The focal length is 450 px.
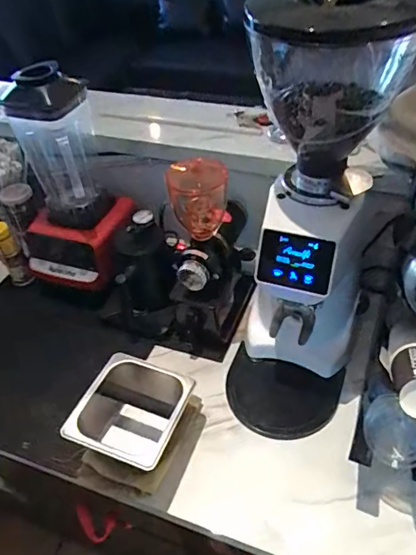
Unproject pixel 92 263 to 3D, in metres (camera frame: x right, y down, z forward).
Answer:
(-0.235, -0.028, 0.931)

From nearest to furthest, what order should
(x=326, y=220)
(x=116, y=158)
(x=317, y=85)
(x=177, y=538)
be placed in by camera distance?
1. (x=317, y=85)
2. (x=326, y=220)
3. (x=177, y=538)
4. (x=116, y=158)

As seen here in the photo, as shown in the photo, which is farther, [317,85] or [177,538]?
[177,538]

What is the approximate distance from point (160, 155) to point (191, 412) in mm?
519

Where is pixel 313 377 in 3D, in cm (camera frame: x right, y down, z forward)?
(20.0, 19.0, 83.9)

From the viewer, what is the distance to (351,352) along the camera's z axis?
860 millimetres

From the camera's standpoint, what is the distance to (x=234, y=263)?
0.989m

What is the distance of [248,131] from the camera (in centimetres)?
90.1

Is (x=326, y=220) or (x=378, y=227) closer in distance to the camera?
(x=326, y=220)

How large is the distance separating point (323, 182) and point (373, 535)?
0.532 m

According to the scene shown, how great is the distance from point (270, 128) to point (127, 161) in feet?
1.040

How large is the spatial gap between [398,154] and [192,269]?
39.8 centimetres

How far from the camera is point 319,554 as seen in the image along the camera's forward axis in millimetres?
661

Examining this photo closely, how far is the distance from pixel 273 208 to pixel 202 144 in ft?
0.893

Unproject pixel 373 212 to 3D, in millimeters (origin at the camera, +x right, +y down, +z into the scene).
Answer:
(312, -122, 839)

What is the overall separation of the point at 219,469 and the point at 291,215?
0.458m

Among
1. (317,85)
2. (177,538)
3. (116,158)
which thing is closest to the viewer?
(317,85)

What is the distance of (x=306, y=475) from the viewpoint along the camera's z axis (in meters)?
0.726

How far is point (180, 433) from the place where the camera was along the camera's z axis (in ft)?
2.560

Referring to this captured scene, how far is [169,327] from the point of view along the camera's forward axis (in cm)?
94.3

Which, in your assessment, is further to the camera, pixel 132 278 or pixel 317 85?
pixel 132 278

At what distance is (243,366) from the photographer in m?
0.885

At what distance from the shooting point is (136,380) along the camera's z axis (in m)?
0.781
